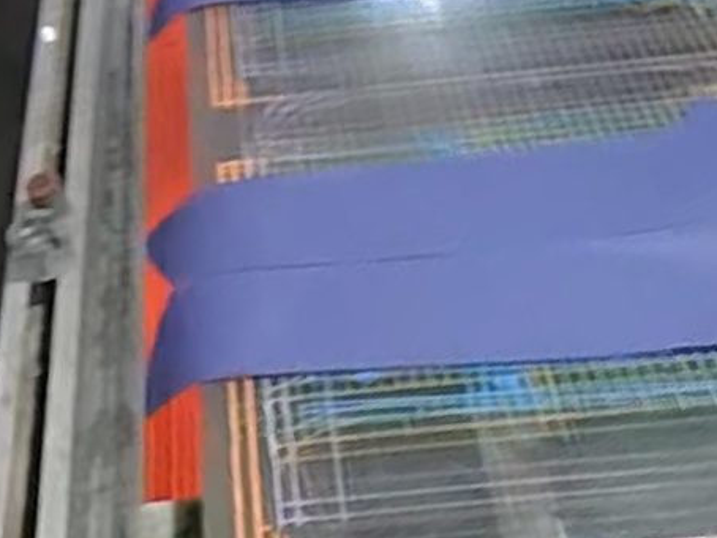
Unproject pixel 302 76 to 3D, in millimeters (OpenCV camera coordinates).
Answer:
(-45, -155, 902)

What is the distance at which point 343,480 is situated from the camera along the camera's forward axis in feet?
2.17

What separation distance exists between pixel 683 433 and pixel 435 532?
157 mm

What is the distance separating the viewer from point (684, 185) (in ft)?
2.63

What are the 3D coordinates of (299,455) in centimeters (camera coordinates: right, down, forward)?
(-3.5, 10.7, 66.9)

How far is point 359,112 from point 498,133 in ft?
0.36

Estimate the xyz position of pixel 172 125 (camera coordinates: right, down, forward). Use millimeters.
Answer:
(-223, -172, 1336)

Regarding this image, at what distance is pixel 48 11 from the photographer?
93.6 centimetres

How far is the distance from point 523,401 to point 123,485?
0.785 ft

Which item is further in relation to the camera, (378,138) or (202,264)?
(378,138)

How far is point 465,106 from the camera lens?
87.5 cm

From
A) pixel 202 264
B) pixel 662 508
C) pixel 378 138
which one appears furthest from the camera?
pixel 378 138

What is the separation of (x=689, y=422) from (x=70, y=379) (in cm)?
36.5

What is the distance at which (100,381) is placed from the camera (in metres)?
0.70

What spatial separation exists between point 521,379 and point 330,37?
370 millimetres

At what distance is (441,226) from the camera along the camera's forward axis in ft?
2.57

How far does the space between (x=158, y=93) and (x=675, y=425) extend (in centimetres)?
82.3

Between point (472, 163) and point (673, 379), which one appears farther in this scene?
point (472, 163)

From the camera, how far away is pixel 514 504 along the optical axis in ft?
2.14

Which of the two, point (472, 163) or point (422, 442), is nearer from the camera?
point (422, 442)

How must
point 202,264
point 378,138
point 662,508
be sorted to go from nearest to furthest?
point 662,508 < point 202,264 < point 378,138

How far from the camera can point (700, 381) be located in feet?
2.30

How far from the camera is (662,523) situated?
2.096 ft
